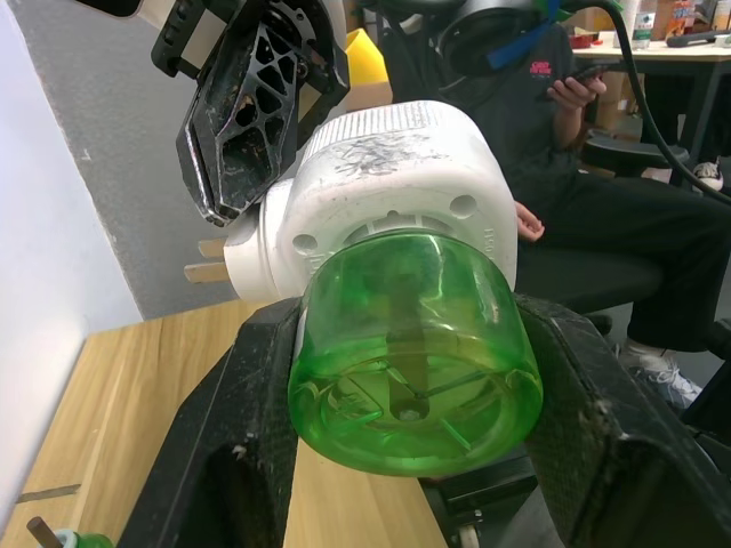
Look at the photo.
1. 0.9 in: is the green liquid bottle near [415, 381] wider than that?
yep
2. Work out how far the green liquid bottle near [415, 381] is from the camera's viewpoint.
Roughly 70 mm from the viewpoint.
